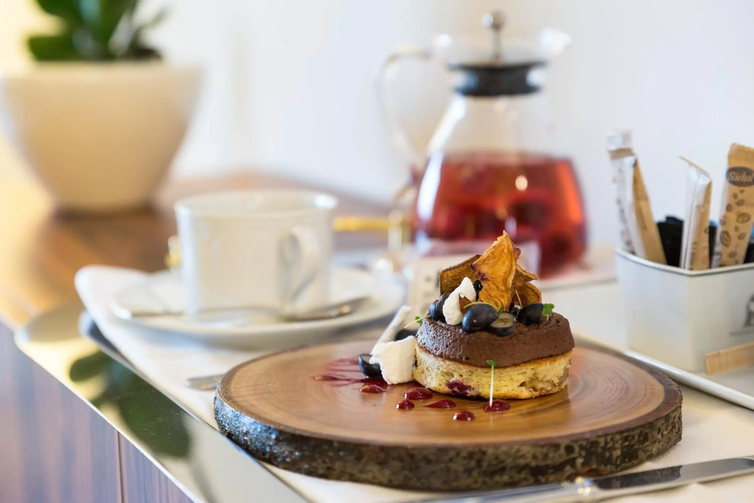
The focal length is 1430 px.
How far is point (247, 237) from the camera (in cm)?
78.1
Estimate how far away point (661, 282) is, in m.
0.70
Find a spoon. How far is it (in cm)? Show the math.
Position in the image: (283, 313)
Endpoints: (127, 316), (369, 298)
Span in the image = sqrt((369 - 127)**2 + (316 - 298)**2) = 243 px
True span ~ 13.5 cm
Distance from the camera = focal length * true span / span in the image = 1430 * 13.5 / 243 = 79.4 cm
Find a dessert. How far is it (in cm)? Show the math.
Position in the image: (478, 338)
Endpoints: (360, 366), (562, 317)
Span in the image = sqrt((562 - 360)**2 + (366 - 317)**2) = 208 px
True span ~ 9.4 cm
Distance from the camera = focal length * true span / span in the image = 1430 * 9.4 / 208 = 64.6 cm
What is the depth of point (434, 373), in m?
0.65
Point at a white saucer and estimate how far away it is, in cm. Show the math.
Position in the image: (258, 320)
Endpoints: (118, 316), (403, 302)
Span in the image = sqrt((403 - 118)**2 + (316 - 302)**2) = 285 px
True span ~ 15.8 cm
Distance from the camera = focal length * true span / span in the image = 1430 * 15.8 / 285 = 79.3 cm
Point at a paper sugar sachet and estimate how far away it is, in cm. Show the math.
Position in the image: (633, 201)
Endpoints: (617, 131), (648, 259)
Span in the image = sqrt((648 - 617)**2 + (259 - 131)**2) = 132 px
True span ~ 6.6 cm
Distance from the camera = focal length * true span / span in the image = 1430 * 6.6 / 132 = 71.5 cm
